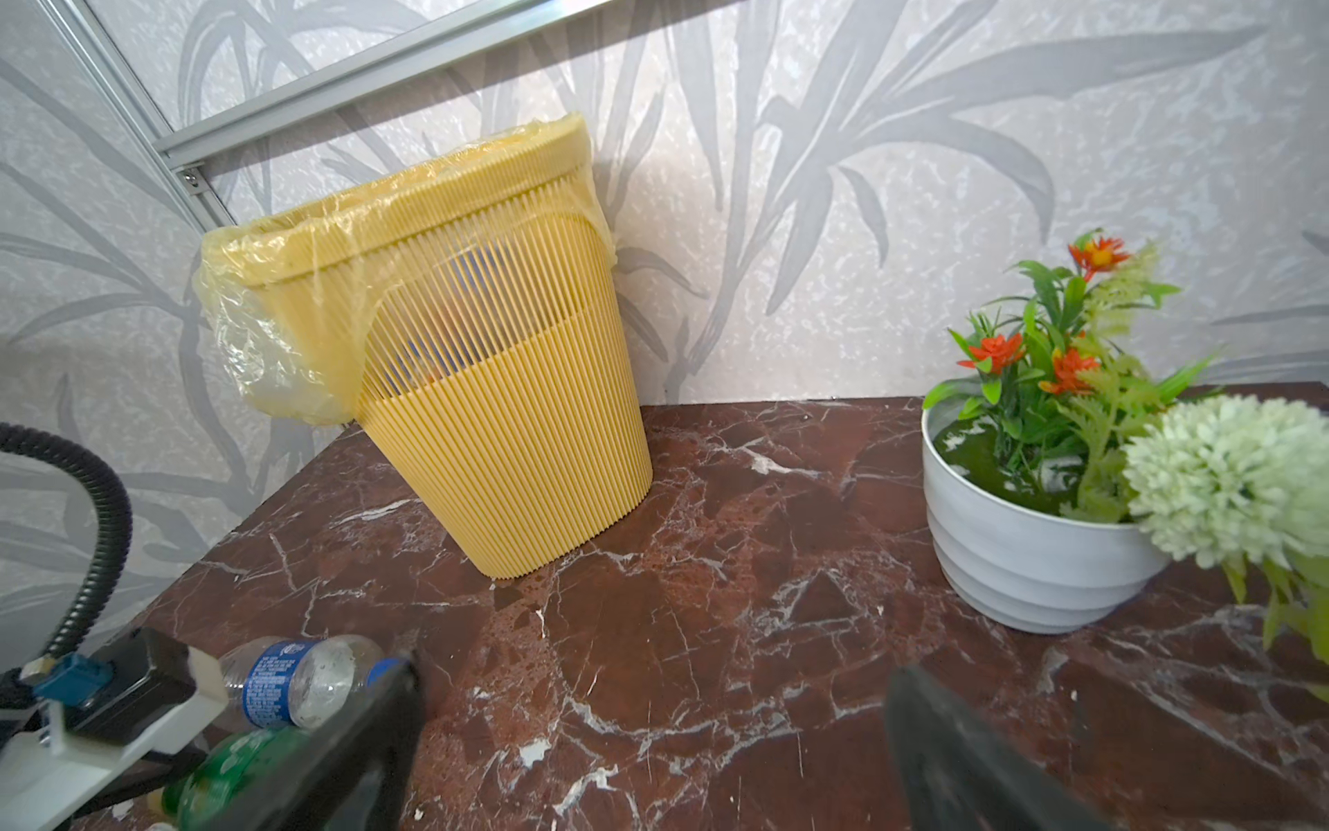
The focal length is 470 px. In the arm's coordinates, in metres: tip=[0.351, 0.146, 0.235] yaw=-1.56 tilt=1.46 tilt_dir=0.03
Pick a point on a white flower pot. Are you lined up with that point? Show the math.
White flower pot: pixel (1022, 561)
Going straight down, the gripper lands: below the image
Gap right in the image ≈ 0.170 m
Gap up in the image ≈ 0.113 m
Image right, in the arm's axes = (cos(yaw), sin(yaw)) = (cos(-1.56), sin(-1.56)) = (0.011, -1.000)
Image up, in the arm's axes = (-sin(yaw), cos(yaw)) = (1.000, 0.011)
Move = gap right × image right + gap up × image up = 0.170 × (0.011, -1.000) + 0.113 × (1.000, 0.011) = (0.115, -0.169) m
Target = tip + move = (0.351, 0.146) + (0.115, -0.169) = (0.466, -0.023) m
Length of the move = √(0.115² + (-0.169)²) = 0.204 m
Lined up (within 0.02 m)? 0.204 ≥ 0.02, so no
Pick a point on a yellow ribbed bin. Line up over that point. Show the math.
Yellow ribbed bin: pixel (489, 402)
Going straight down, the gripper lands: below the image
Gap right in the image ≈ -0.126 m
Gap up in the image ≈ 0.239 m
Image right, in the arm's axes = (cos(yaw), sin(yaw)) = (cos(-1.56), sin(-1.56)) = (0.011, -1.000)
Image up, in the arm's axes = (-sin(yaw), cos(yaw)) = (1.000, 0.011)
Move = gap right × image right + gap up × image up = -0.126 × (0.011, -1.000) + 0.239 × (1.000, 0.011) = (0.238, 0.129) m
Target = tip + move = (0.351, 0.146) + (0.238, 0.129) = (0.589, 0.275) m
Length of the move = √(0.238² + 0.129²) = 0.271 m
Lined up already (within 0.02 m)? 0.271 ≥ 0.02, so no
